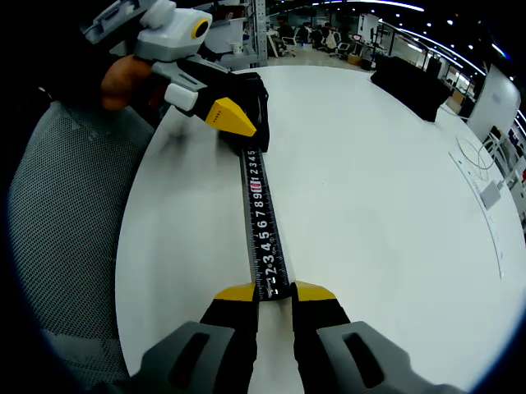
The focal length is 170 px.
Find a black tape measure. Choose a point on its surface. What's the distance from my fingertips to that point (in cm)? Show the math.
Where the fingertips would meet: at (275, 280), depth ≈ 12.5 cm
Black tape measure: at (265, 252), depth ≈ 12.5 cm
Ahead = object depth − fingertip depth = 12.5 − 12.5 = 0.0 cm
Right of the fingertips ≈ -0.7 cm
Down from the fingertips ≈ -2.4 cm
Distance = √(ahead² + right² + down²) = √(0.0² + (-0.7)² + (-2.4)²) = 2.5 cm
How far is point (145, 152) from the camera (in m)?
0.25
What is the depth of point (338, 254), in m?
0.14
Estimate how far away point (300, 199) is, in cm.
16.6
